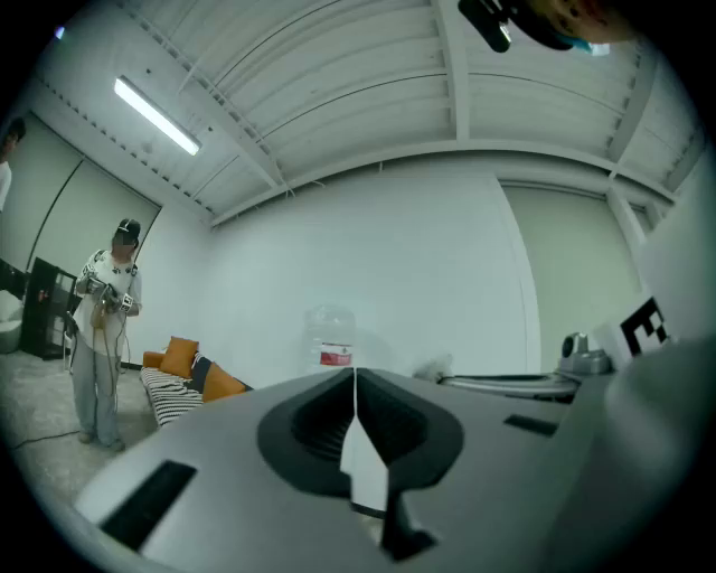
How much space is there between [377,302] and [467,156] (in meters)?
1.592

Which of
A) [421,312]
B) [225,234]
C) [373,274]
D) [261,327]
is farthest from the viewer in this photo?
[225,234]

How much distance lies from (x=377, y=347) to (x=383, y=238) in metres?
0.734

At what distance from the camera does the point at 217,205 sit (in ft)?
7.226

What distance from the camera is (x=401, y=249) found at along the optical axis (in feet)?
3.579

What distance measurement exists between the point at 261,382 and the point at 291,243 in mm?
1242

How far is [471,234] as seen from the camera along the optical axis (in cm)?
94.7

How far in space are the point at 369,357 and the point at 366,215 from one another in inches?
41.55

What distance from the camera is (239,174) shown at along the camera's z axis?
1.661 m

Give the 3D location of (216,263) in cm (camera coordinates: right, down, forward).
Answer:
(-210.8, -34.1, 207.2)

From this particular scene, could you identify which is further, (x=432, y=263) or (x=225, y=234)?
(x=225, y=234)

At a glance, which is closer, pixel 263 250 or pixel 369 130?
pixel 369 130

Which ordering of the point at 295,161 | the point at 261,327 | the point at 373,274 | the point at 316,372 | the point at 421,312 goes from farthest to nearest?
1. the point at 295,161
2. the point at 261,327
3. the point at 373,274
4. the point at 421,312
5. the point at 316,372

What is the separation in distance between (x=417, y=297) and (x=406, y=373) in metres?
0.430

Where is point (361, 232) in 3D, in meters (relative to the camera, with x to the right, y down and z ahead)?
(0.031, -0.417, 1.257)

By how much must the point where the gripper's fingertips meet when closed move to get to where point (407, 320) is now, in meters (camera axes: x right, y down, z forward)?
(0.275, 0.142, 0.814)

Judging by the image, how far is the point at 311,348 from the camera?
2.447 feet

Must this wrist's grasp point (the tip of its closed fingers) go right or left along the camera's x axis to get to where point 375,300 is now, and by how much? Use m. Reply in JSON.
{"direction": "right", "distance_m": 0.100}

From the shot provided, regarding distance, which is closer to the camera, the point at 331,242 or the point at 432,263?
the point at 432,263

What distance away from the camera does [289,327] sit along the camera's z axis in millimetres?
1199

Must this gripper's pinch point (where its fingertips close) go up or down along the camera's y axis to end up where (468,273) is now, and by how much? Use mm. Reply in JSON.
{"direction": "up", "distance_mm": 128}

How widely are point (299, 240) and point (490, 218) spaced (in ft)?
5.098

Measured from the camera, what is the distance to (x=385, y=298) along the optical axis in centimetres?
101.8

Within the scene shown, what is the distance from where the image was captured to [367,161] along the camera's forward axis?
133.7cm

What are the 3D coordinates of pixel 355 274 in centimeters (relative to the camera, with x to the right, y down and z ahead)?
(-1.9, -8.0, 114.9)

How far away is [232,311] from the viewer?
1535mm

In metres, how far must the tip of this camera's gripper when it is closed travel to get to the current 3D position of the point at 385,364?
0.871
